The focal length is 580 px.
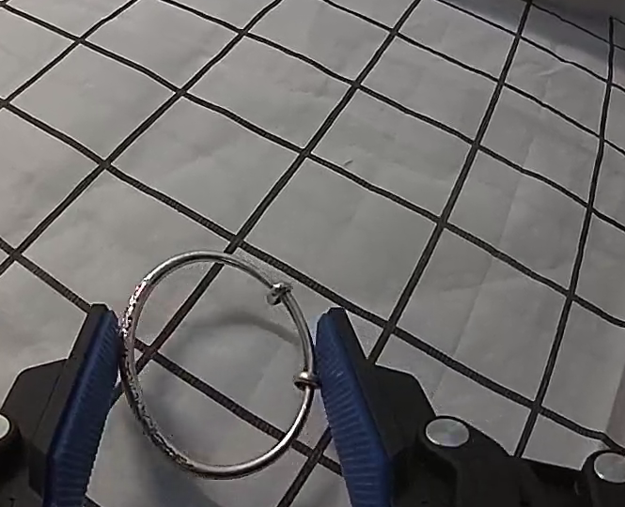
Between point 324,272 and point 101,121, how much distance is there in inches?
3.37

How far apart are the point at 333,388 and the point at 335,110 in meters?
0.111

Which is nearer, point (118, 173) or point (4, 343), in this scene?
point (4, 343)

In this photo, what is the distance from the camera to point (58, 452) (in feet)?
0.246

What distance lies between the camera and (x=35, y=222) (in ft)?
0.490

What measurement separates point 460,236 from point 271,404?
0.077 meters

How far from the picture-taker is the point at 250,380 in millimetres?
139

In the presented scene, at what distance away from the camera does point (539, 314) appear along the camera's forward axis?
6.40 inches

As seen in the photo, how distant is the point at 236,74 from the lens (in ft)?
0.631

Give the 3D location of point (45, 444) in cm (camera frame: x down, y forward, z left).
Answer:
(2.9, 7.5, 3.8)

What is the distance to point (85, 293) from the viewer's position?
14.2cm

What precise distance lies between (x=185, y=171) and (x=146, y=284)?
4.0 centimetres

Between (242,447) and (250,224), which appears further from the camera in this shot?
(250,224)

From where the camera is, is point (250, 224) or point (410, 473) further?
point (250, 224)

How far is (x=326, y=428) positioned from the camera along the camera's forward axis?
0.137m

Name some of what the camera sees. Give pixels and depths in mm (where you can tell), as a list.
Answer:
- white grid-patterned bed cover [31,113]: 169 mm
- silver bangle [219,366]

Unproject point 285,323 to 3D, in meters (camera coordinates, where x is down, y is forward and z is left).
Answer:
(0.018, 0.149, 0.007)

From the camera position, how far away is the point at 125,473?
0.399 ft
